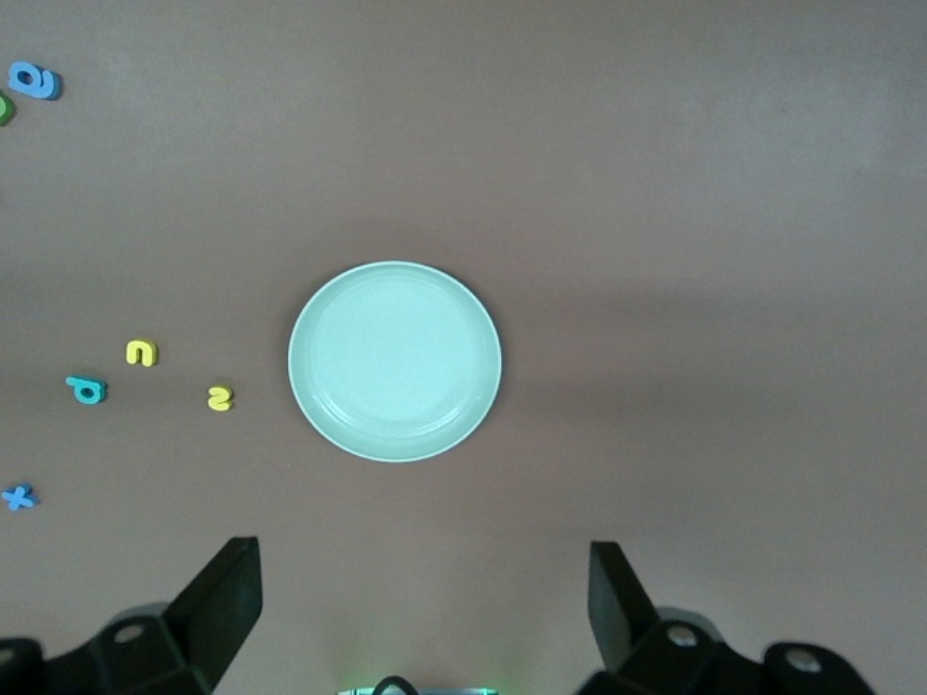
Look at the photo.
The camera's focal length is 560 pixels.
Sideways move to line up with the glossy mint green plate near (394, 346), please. left 5.5 centimetres
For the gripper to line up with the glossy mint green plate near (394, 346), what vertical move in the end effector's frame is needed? up 1.9 centimetres
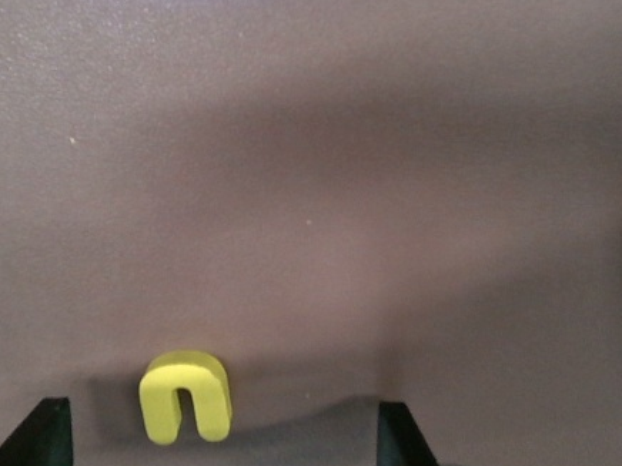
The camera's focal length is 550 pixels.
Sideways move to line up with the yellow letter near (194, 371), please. left 0.8 centimetres
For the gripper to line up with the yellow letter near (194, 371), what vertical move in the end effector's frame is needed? up 2.1 centimetres
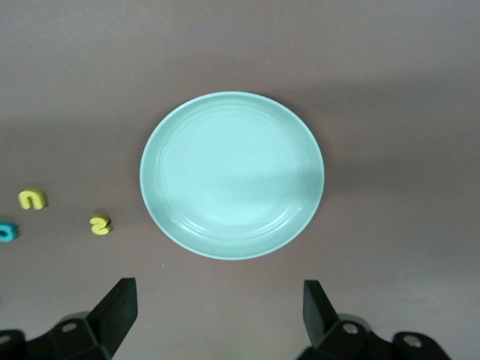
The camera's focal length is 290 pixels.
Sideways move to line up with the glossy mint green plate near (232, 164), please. right 0.2 centimetres
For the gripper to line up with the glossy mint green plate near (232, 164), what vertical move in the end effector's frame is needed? up 5.9 centimetres
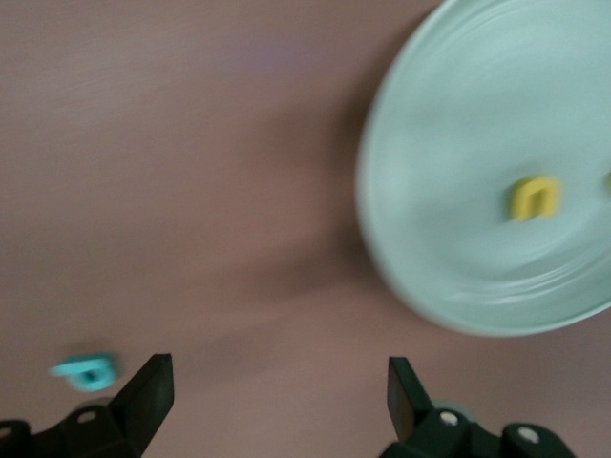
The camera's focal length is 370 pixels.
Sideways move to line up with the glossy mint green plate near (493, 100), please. right 10.7 centimetres
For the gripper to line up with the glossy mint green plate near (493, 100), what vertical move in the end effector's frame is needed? up 12.3 centimetres
